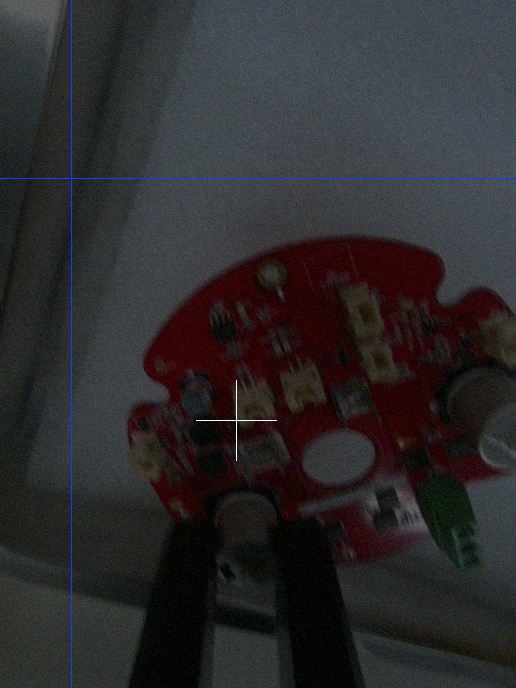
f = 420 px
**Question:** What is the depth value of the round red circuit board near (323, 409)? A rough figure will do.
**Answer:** 110 mm

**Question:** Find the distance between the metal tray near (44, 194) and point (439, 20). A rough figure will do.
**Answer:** 96 mm

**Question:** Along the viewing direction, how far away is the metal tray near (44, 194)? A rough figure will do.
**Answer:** 88 mm

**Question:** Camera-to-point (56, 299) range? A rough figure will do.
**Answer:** 109 mm

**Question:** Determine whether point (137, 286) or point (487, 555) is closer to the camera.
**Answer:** point (137, 286)

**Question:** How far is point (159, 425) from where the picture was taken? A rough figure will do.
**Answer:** 111 mm

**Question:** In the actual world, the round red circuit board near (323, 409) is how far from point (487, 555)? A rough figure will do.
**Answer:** 114 mm

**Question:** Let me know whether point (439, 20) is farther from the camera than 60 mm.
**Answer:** yes

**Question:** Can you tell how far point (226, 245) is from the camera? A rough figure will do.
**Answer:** 112 mm

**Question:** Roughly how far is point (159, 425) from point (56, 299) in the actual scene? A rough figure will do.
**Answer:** 42 mm

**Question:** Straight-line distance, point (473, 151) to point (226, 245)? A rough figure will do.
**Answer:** 67 mm

